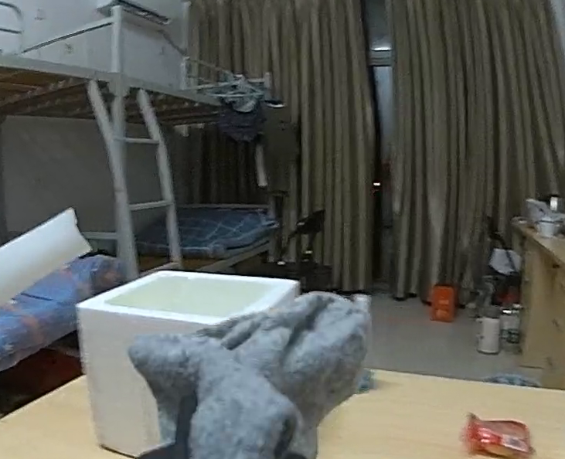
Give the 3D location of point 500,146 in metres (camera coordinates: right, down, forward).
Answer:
(1.684, -0.672, 3.356)

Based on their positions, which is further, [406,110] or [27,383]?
[406,110]

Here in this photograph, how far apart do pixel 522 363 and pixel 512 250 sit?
1.001m

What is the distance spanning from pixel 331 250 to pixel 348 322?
3777 millimetres

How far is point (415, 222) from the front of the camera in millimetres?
3657

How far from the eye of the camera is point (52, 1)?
106.96 inches

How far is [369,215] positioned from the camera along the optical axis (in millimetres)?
3787

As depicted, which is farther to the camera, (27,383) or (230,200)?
(230,200)

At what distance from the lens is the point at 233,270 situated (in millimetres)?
3594

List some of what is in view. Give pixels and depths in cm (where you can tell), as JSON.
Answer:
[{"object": "open white foam box", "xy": [117, 369], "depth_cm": 40.6}, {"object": "foam strip", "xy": [3, 273], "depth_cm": 16.3}, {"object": "grey fuzzy cloth", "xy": [258, 375]}, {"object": "red snack packet", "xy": [498, 433], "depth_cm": 43.0}]

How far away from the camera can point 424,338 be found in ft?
9.471

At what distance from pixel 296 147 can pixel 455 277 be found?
1644mm

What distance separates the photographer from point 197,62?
12.899ft

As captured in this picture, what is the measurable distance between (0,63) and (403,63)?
117.56 inches

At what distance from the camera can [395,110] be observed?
361.9cm

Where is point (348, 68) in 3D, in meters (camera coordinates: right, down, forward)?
(0.557, -1.321, 3.716)

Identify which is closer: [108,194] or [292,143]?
[108,194]

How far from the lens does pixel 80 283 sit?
5.336 ft
